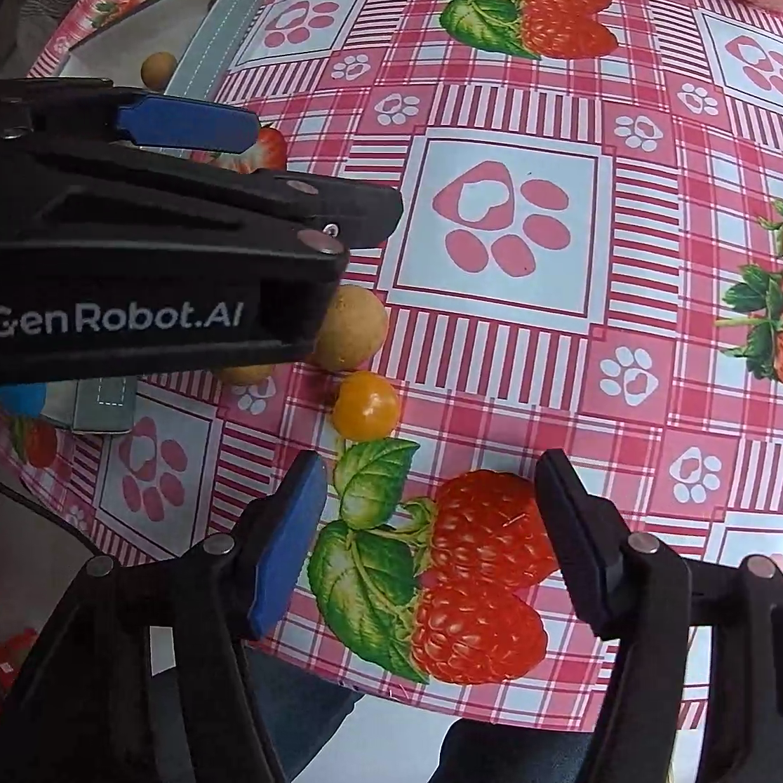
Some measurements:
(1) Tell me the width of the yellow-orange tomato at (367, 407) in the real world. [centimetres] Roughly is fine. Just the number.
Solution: 2
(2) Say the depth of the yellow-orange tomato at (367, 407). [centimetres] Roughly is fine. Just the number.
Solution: 12
